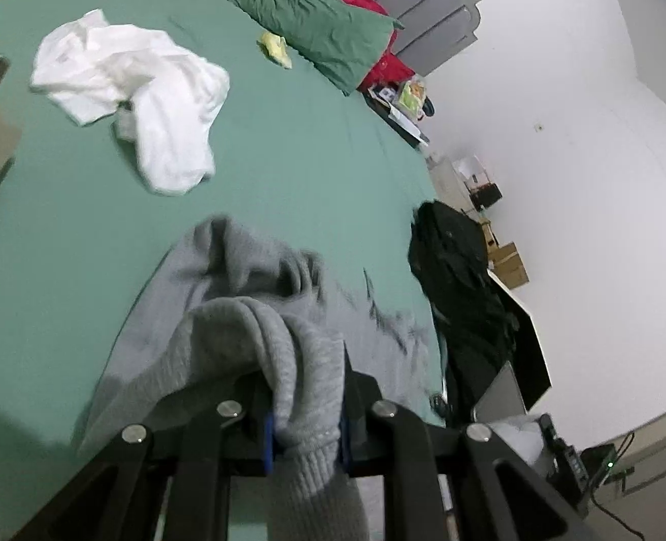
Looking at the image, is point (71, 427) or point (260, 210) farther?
point (260, 210)

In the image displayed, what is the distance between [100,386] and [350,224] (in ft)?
1.696

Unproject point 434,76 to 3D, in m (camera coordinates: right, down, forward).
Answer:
(0.719, -1.305, 1.746)

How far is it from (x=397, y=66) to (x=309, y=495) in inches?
60.07

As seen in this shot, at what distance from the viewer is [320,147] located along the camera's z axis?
0.677 meters

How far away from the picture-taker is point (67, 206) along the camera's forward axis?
0.223 metres

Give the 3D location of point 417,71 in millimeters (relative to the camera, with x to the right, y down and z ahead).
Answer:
(570, -1261, 1650)

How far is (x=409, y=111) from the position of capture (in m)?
1.318

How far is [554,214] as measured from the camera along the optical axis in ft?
6.474

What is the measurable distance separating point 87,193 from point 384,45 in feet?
3.707

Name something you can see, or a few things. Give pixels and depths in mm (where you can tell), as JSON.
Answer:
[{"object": "green pillow", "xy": [320, 23], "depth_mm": 866}, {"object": "green bed sheet", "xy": [66, 277], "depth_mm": 205}, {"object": "crumpled white garment", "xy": [127, 89], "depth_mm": 296}, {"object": "grey knit garment", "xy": [249, 287]}]

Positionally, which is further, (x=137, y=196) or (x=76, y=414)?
(x=137, y=196)

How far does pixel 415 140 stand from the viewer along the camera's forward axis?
1.355m

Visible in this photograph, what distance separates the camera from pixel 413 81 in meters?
1.300

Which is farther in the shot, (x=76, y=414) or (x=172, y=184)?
(x=172, y=184)

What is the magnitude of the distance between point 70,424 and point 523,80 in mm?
2687

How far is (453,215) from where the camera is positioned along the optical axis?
89.9cm

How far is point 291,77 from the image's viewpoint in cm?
76.6
